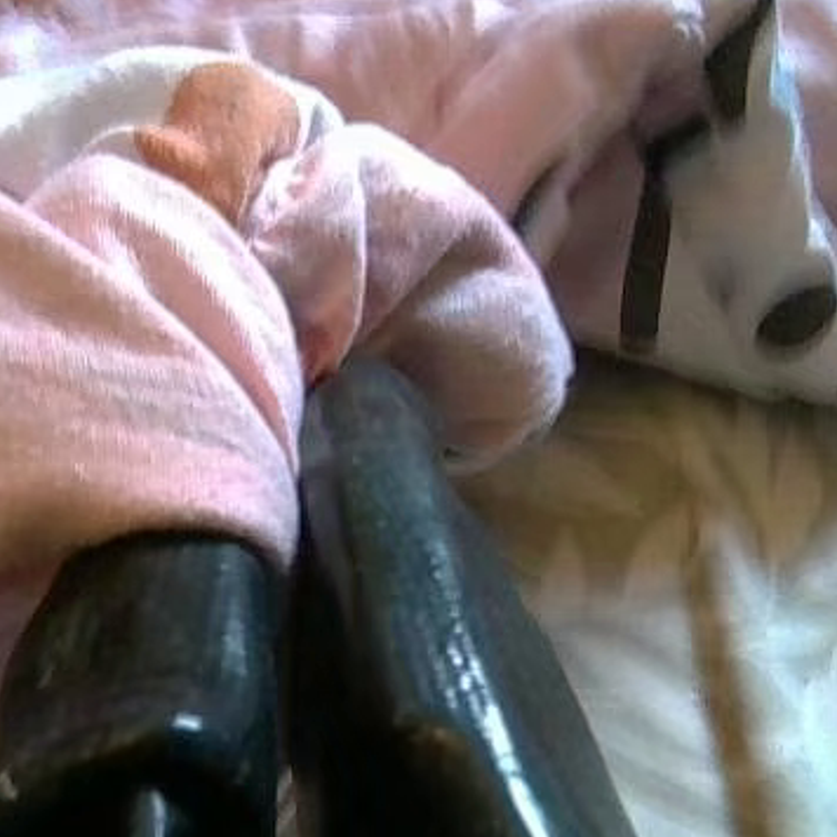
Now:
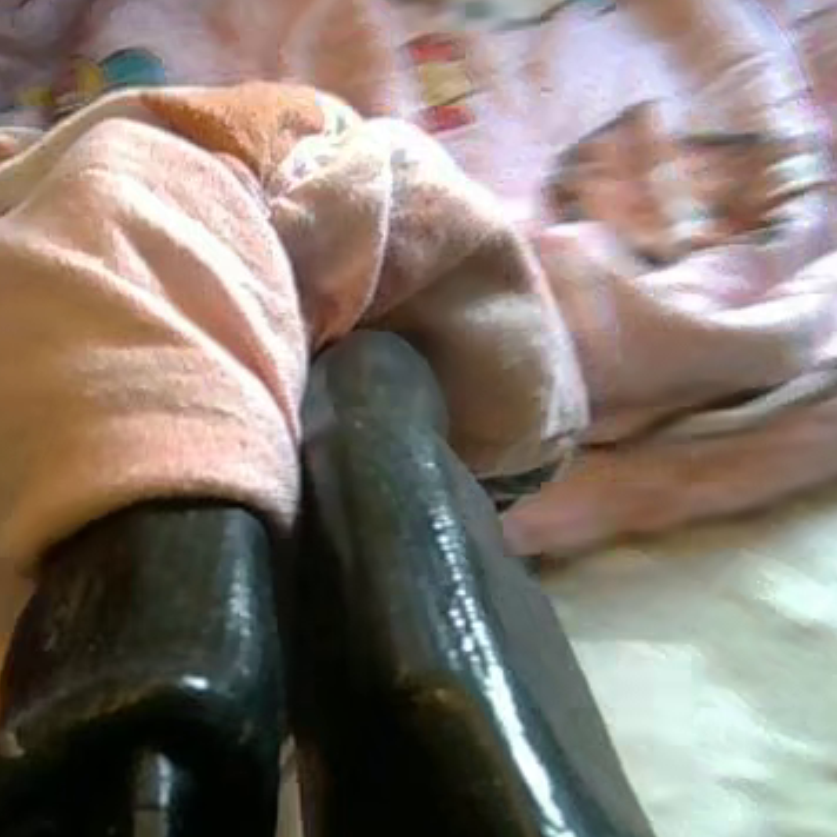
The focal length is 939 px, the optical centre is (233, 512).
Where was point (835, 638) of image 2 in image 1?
out of view
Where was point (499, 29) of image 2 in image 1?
out of view
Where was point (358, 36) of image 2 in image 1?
out of view
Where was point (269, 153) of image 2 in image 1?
moved
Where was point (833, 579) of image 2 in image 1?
out of view
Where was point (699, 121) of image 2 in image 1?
out of view
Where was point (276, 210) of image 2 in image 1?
moved
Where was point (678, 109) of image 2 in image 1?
out of view
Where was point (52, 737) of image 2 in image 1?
on the gripper
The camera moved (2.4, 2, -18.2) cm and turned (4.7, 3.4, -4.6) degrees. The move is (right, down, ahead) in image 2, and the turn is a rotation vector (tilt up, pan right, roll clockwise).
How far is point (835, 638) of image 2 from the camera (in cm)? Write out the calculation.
Same point in image 1: out of view, so can't triangulate
Depth ≈ 41.3 cm
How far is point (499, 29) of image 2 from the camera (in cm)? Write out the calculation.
Same point in image 1: out of view, so can't triangulate
Depth ≈ 73.1 cm
